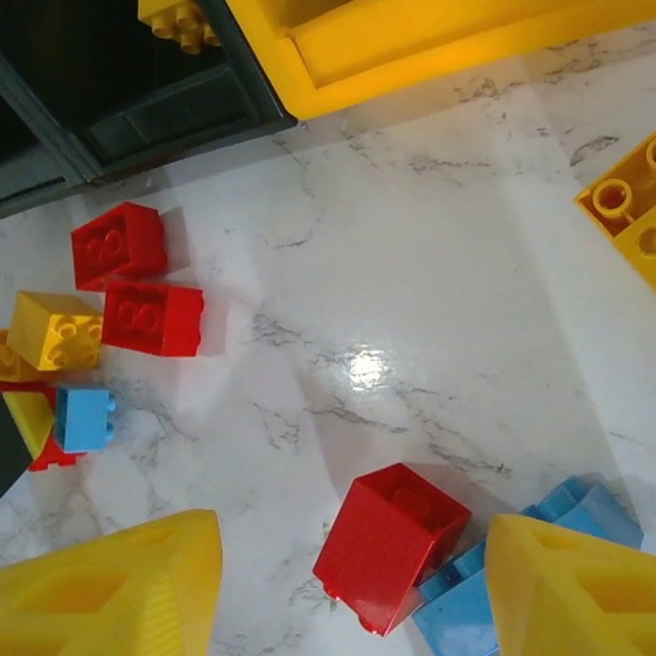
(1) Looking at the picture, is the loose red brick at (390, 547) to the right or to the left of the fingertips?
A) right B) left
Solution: A) right
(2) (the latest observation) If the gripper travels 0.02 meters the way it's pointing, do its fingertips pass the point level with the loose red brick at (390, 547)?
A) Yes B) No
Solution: B) No
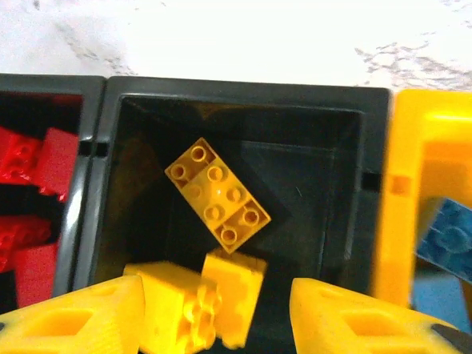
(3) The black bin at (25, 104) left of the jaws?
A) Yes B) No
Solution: A) Yes
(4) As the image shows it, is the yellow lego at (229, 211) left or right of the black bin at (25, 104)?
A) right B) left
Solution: A) right
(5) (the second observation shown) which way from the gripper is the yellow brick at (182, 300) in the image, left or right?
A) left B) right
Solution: A) left
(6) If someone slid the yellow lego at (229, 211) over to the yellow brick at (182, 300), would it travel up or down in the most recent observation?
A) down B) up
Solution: A) down
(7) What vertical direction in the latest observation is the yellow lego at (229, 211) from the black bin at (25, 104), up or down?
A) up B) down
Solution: B) down
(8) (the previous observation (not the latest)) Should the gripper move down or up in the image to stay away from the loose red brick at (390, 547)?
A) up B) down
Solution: A) up
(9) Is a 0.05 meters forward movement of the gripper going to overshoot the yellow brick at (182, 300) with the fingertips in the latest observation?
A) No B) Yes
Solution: B) Yes
